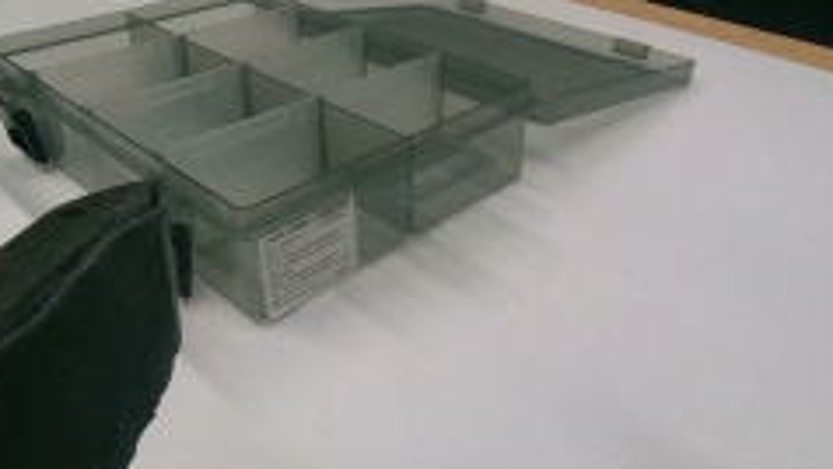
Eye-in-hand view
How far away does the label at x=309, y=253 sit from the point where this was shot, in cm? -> 22.6
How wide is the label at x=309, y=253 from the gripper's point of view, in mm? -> 32
